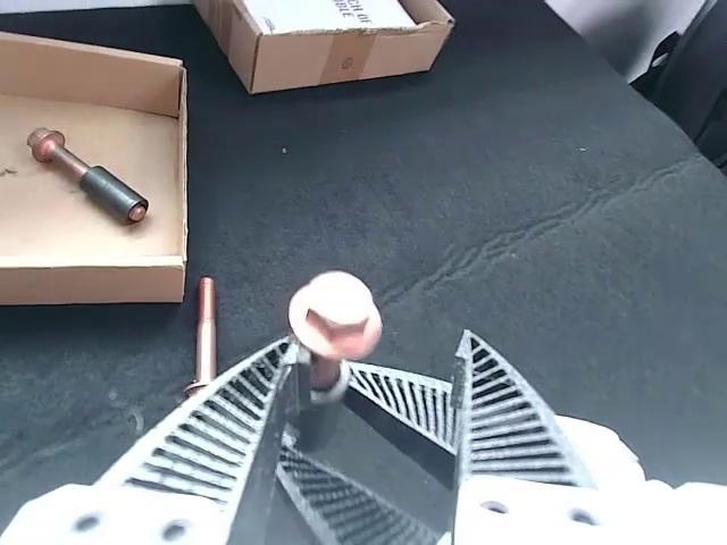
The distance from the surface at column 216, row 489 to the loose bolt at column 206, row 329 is 23 cm.
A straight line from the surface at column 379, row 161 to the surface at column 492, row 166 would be 12 cm long.
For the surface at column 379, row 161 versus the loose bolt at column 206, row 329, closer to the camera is the loose bolt at column 206, row 329.
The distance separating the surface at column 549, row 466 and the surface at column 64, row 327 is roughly 29 cm.
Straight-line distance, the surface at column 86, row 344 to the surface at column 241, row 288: 10 cm.
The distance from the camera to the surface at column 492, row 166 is 51 cm.
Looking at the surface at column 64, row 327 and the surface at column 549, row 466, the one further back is the surface at column 64, row 327.
